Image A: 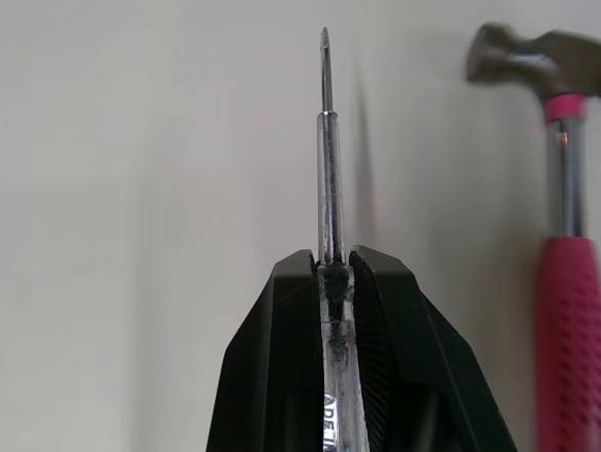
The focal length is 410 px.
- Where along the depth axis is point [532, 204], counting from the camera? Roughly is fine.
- 14 cm
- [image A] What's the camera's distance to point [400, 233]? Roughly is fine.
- 14 cm
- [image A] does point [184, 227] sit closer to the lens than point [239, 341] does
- no
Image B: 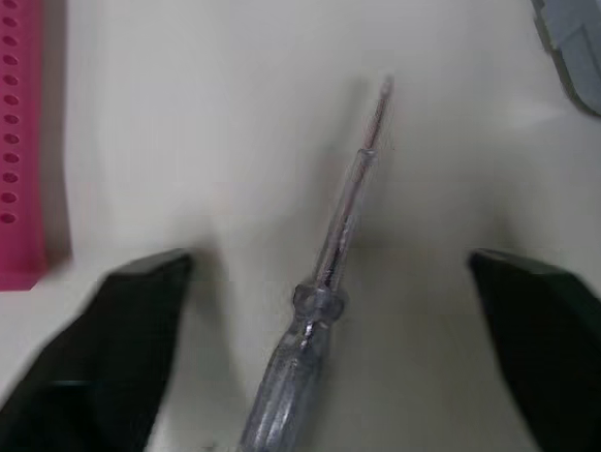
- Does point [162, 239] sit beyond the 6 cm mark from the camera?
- yes
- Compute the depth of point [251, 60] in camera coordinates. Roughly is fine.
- 11 cm
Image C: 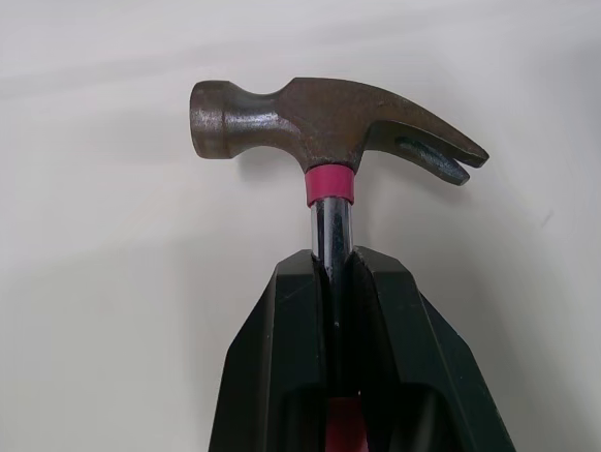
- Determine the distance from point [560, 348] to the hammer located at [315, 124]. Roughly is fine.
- 9 cm
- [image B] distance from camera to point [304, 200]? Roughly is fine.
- 11 cm
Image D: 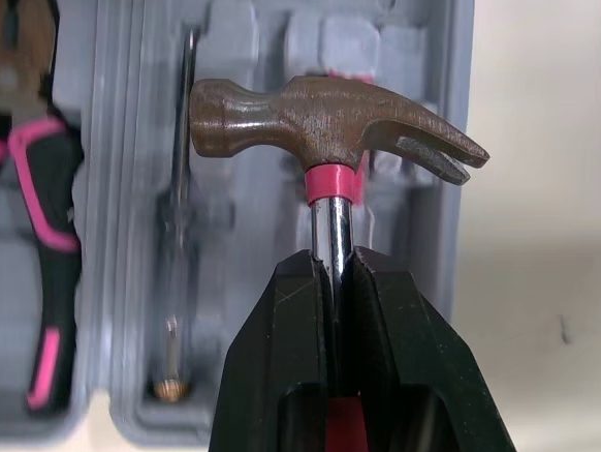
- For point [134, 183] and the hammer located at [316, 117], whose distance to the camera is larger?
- point [134, 183]
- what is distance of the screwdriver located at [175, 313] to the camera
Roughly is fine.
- 15 cm
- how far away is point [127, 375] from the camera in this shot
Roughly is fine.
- 14 cm
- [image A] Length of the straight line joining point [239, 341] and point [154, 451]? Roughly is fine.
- 8 cm
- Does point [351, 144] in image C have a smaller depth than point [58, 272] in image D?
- yes
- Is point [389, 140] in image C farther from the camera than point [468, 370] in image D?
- yes
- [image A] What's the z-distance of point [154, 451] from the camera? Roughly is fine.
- 12 cm
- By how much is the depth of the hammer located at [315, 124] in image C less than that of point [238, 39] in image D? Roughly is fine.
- 5 cm
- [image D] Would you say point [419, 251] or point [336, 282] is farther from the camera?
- point [419, 251]
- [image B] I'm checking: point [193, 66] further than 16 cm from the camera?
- no
